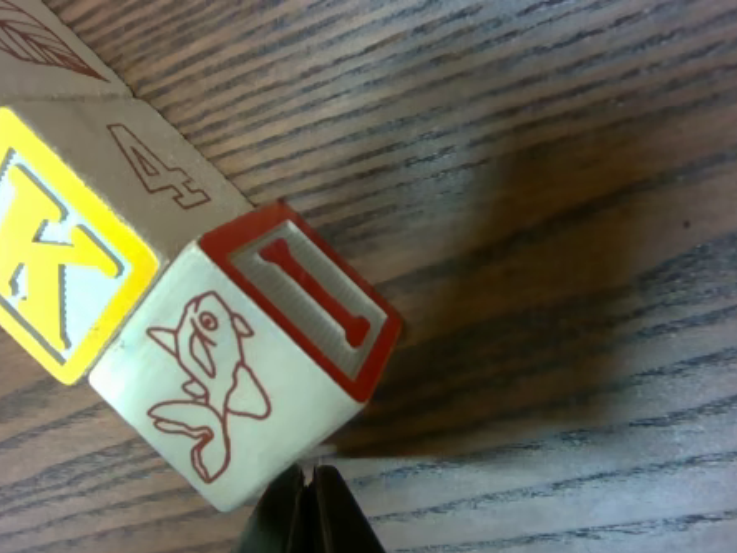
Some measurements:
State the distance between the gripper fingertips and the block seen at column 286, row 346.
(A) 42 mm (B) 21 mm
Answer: (A)
